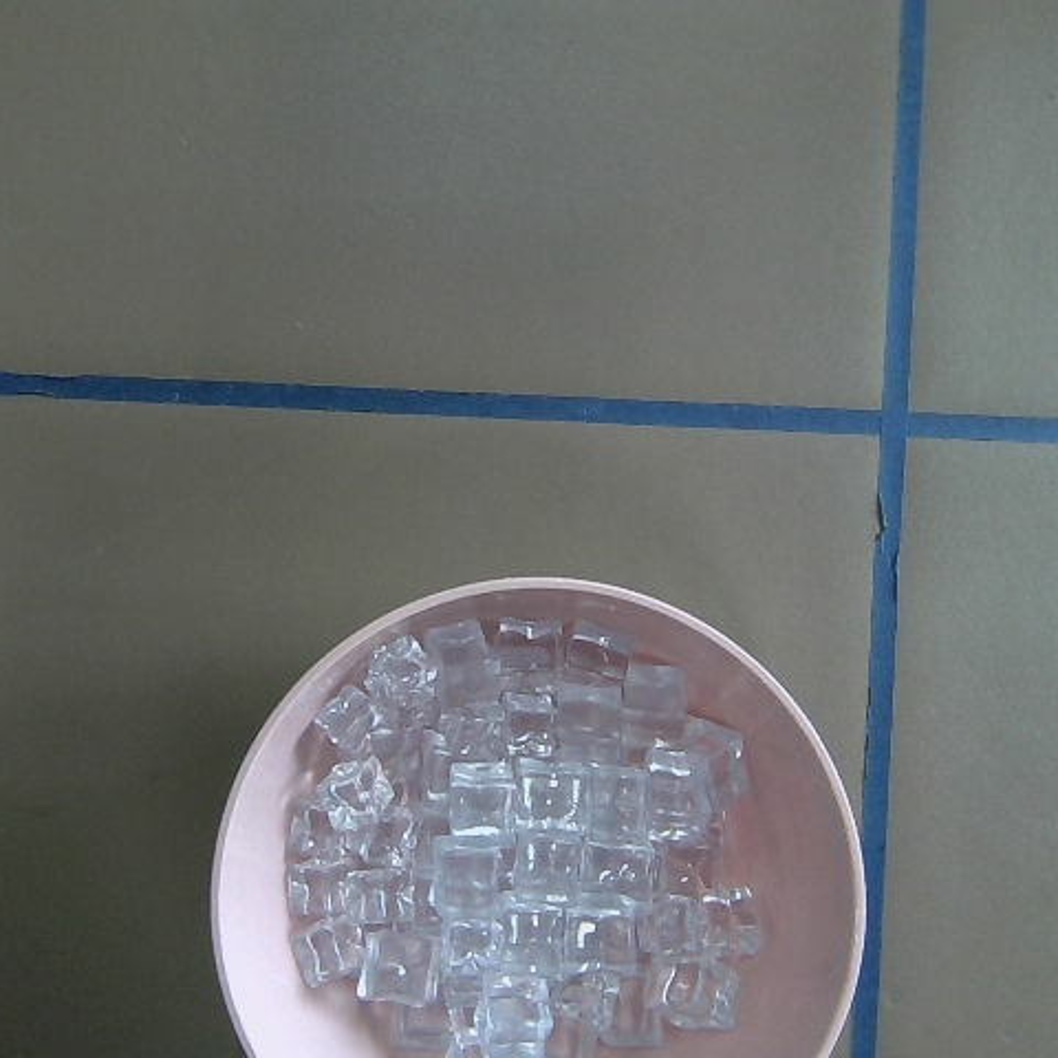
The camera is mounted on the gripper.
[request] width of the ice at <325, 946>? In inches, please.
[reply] Looks like 1.0 inches.
